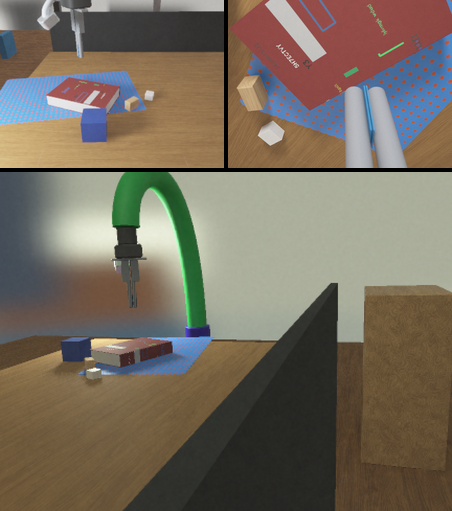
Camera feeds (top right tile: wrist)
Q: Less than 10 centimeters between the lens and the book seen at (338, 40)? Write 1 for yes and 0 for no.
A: 0
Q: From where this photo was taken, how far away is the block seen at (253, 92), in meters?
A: 0.253 meters
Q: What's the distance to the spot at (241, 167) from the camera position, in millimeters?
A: 377 millimeters
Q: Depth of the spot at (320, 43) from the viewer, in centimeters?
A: 21.2 centimeters
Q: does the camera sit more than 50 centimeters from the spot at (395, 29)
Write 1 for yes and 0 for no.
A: 0
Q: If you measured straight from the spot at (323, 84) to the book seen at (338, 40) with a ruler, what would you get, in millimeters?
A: 56 millimeters
